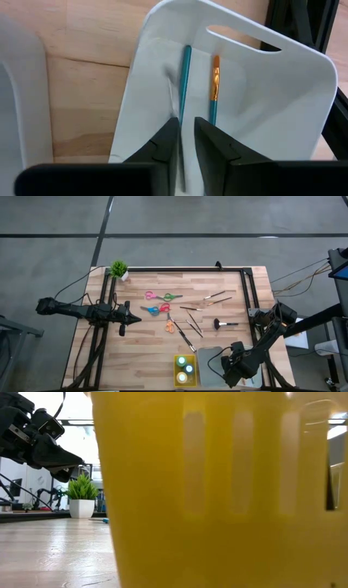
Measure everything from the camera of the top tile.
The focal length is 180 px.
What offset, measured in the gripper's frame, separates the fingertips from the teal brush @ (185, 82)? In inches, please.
left by 0.0 inches, up by 0.5 inches, forward by 2.4 inches
